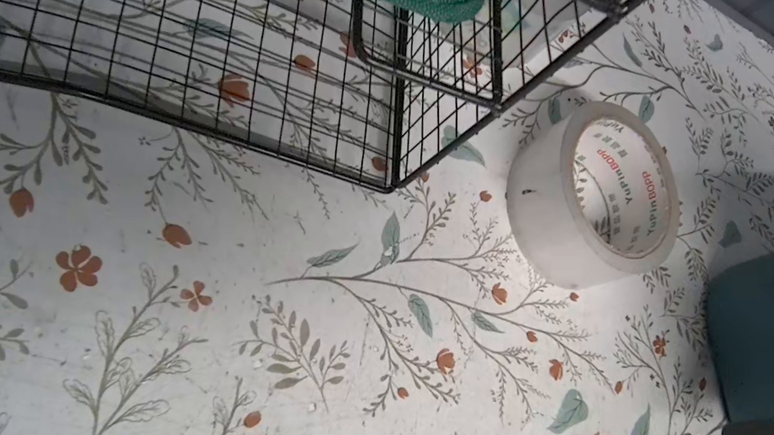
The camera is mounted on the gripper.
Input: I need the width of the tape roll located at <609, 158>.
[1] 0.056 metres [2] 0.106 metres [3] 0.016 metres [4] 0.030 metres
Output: 2
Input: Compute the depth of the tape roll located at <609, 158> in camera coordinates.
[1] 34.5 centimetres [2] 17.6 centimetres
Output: 1
